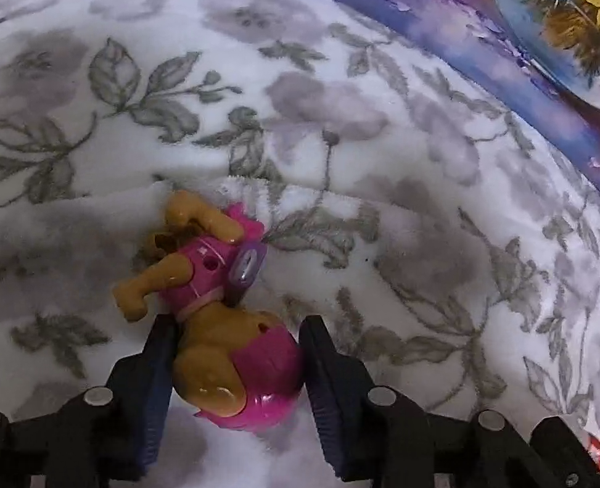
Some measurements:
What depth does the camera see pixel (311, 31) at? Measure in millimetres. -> 206 mm
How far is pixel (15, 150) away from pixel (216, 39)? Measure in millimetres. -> 119 mm
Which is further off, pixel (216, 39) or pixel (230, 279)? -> Pixel (216, 39)
